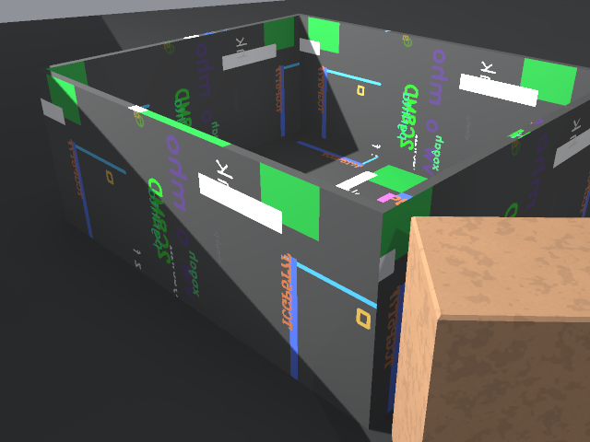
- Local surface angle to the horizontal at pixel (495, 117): 90°
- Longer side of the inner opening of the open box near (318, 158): 19.9cm
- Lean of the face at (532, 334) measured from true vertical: 0°
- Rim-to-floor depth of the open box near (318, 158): 7.7cm
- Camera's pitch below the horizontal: 29°
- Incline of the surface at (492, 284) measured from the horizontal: 0°
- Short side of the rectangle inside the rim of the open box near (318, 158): 17.0cm
